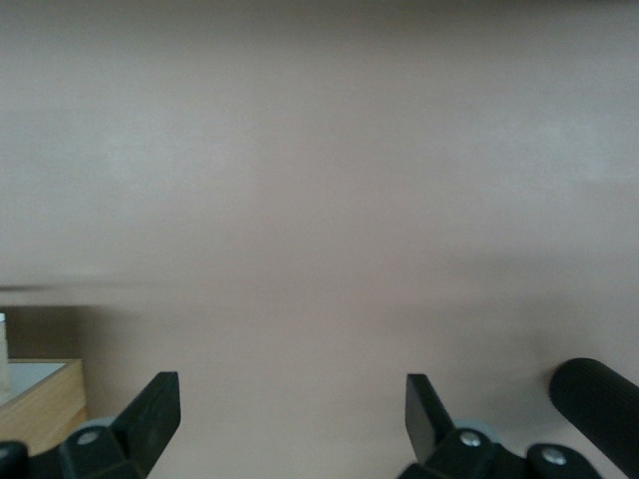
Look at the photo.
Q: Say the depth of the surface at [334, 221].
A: 54.8 cm
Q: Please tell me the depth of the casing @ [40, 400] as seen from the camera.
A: 50.0 cm
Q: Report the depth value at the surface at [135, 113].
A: 53.1 cm
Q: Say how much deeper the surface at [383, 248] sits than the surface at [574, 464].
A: 46.1 cm
